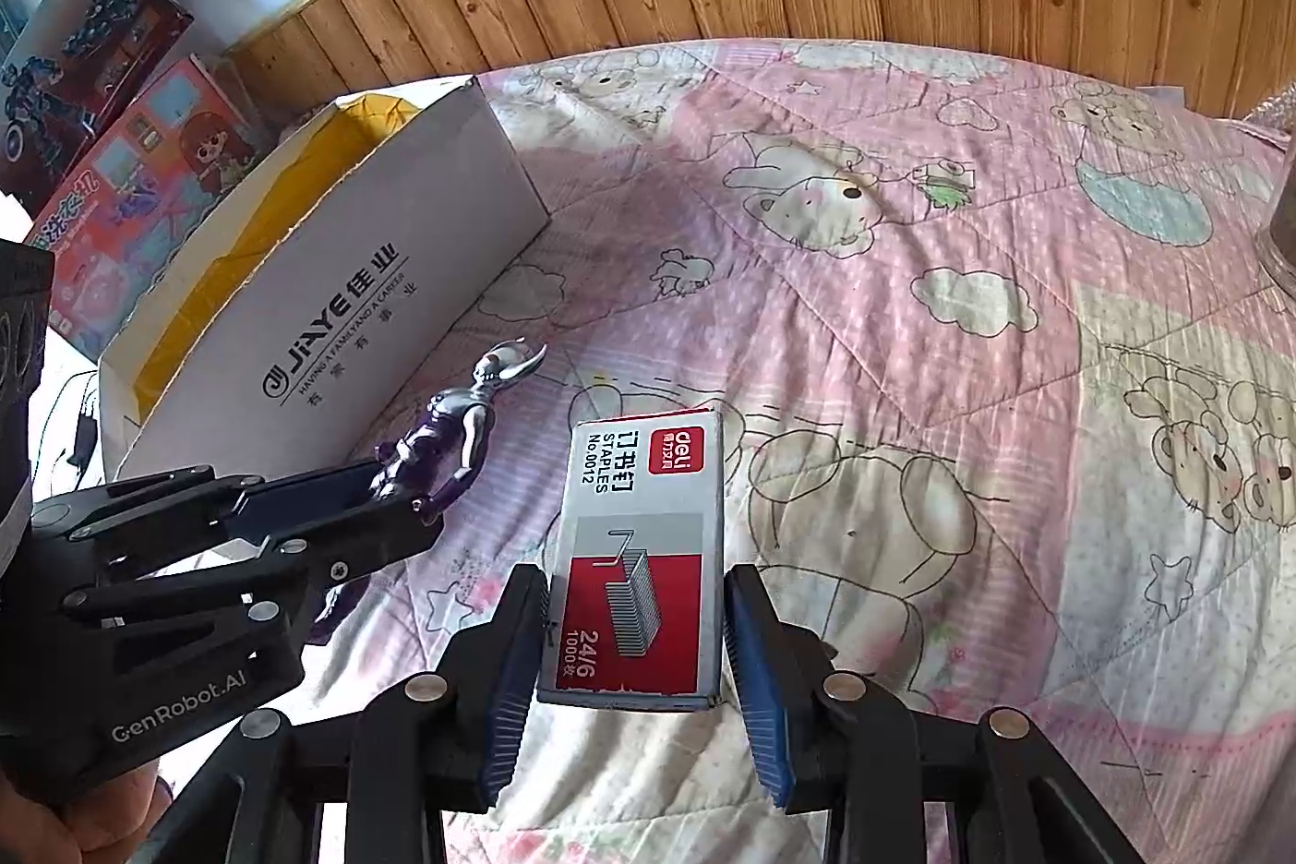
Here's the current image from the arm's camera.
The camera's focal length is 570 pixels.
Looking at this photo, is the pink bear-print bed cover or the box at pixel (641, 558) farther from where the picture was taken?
pink bear-print bed cover
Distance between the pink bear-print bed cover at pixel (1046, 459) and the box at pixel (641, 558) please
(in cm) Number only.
18.4
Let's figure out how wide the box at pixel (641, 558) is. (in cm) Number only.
3.7
